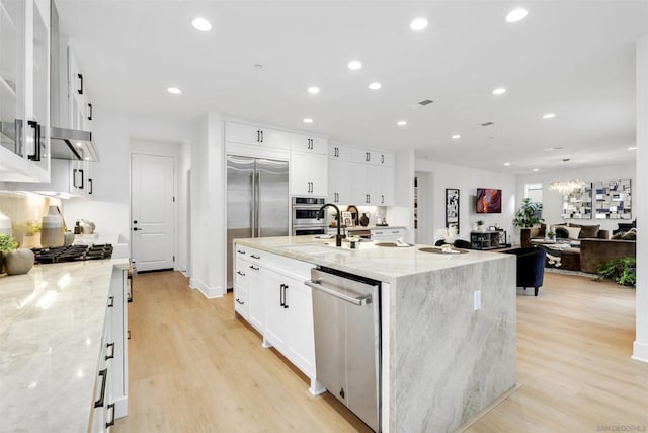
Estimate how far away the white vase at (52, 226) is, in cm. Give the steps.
Edge pixels: (52, 205), (52, 247)
Real size ≈ 32.1 cm
Apparent size = 247 − 205 = 42 px
Focal length ≈ 310 px
Distance = focal length × real size / apparent size = 310 × 32.1 / 42 = 236.9 cm
